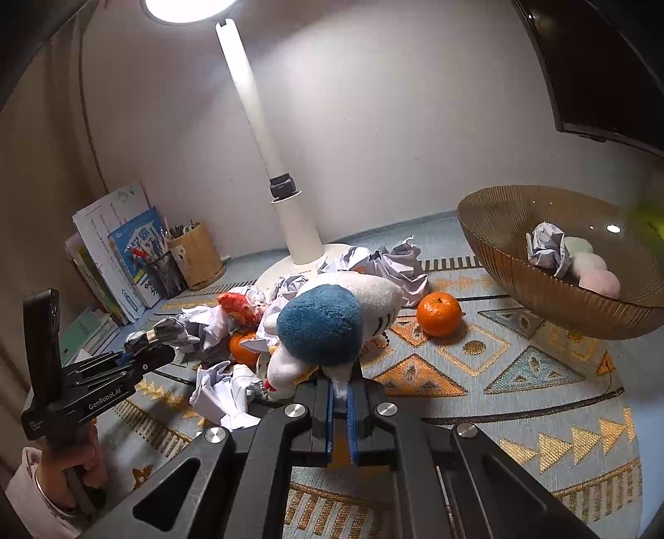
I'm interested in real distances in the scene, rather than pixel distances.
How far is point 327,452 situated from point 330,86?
0.441 meters

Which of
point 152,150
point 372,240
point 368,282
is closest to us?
point 368,282

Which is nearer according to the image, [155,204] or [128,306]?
[128,306]

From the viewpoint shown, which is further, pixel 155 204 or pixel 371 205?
pixel 155 204

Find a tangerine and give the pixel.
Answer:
(439, 314)

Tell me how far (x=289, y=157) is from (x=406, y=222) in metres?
0.232

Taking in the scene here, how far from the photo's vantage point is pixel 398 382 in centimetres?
18.1

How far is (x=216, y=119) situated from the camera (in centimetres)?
39.5

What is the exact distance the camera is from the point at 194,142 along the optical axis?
1.410 ft

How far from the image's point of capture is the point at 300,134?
1.247 feet

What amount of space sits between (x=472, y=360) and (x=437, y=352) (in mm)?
31

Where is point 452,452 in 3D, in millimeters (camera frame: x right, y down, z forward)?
(35, 48, 58)

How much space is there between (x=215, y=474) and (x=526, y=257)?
1.062ft

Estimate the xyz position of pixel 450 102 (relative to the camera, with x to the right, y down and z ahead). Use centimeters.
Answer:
(16.6, -26.2, 26.8)

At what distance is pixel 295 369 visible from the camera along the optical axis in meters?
0.102

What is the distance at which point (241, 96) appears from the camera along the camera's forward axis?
0.270 metres

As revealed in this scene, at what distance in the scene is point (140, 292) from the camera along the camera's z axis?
18.24 inches

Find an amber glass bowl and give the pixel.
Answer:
[519, 286]

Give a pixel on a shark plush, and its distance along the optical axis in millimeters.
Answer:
(328, 324), 98 millimeters

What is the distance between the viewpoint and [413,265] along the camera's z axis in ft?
0.800
